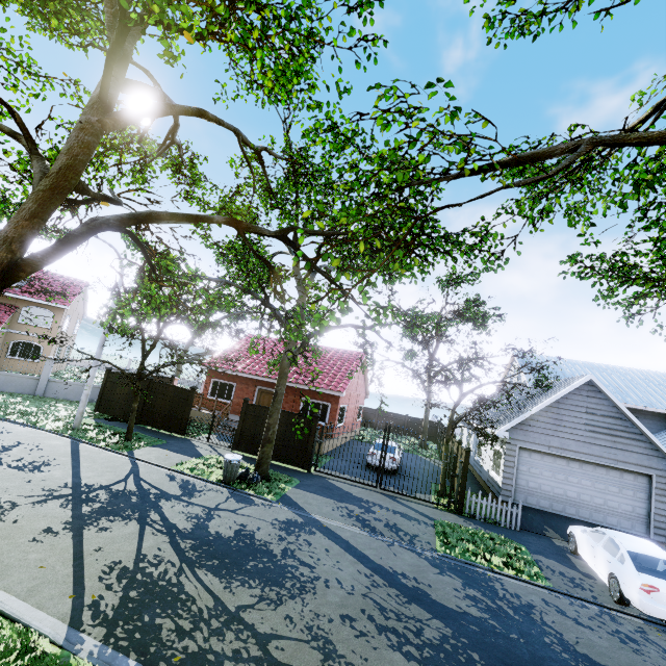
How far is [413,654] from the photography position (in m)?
5.76

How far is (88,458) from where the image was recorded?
12078 mm

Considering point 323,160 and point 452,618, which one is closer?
point 452,618

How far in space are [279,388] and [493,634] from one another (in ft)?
31.9

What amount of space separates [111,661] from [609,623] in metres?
10.5

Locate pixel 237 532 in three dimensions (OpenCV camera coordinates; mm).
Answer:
(-2515, 5264, 8797)

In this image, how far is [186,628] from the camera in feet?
17.6

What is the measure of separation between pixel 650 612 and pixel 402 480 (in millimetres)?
9827

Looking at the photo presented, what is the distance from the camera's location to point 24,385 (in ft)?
67.7

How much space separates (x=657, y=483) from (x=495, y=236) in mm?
14496

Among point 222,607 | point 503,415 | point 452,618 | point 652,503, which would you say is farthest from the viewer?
point 503,415

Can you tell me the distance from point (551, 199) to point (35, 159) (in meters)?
10.3

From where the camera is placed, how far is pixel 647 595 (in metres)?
8.20

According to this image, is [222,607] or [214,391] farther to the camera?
[214,391]

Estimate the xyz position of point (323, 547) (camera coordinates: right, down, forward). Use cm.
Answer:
(-26, 572, 887)

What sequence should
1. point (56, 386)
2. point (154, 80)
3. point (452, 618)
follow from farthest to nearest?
point (56, 386), point (154, 80), point (452, 618)

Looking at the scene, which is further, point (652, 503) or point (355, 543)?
point (652, 503)

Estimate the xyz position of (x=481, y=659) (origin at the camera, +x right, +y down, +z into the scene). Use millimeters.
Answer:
(2646, 5821, 5941)

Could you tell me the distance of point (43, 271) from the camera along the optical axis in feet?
108

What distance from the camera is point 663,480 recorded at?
1359cm

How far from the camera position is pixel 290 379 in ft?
71.8

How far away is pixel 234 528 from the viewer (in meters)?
8.99

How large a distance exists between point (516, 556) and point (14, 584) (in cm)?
1254
